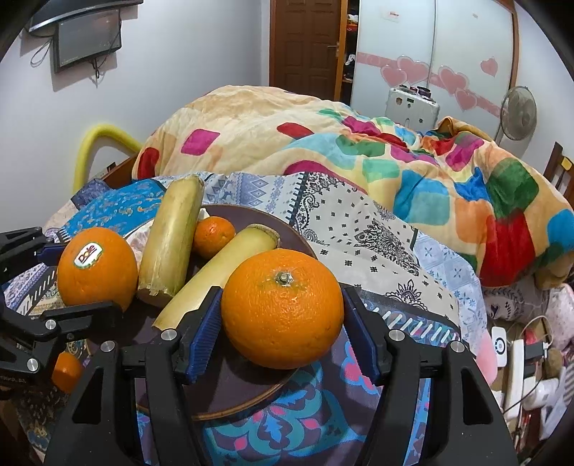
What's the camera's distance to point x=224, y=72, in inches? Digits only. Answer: 62
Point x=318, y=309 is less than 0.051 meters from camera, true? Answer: no
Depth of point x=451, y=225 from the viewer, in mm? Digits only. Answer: 308
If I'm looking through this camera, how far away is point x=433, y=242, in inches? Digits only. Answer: 12
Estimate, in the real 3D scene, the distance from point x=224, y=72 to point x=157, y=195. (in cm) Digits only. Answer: 191
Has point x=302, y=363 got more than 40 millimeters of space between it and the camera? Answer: yes
